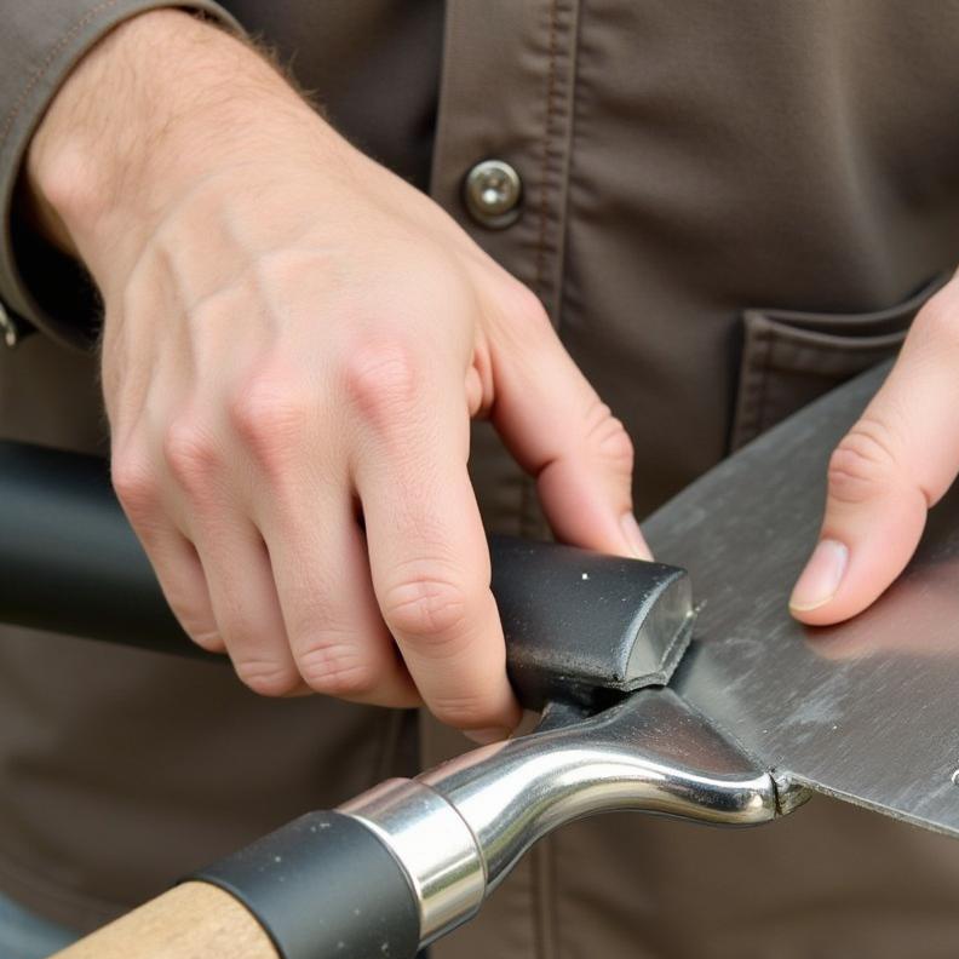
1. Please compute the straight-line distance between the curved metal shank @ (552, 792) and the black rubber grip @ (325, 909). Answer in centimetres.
Looks like 6.1 cm.
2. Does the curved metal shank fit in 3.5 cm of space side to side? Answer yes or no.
yes
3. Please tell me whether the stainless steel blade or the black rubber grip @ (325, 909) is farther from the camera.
It would be the stainless steel blade.
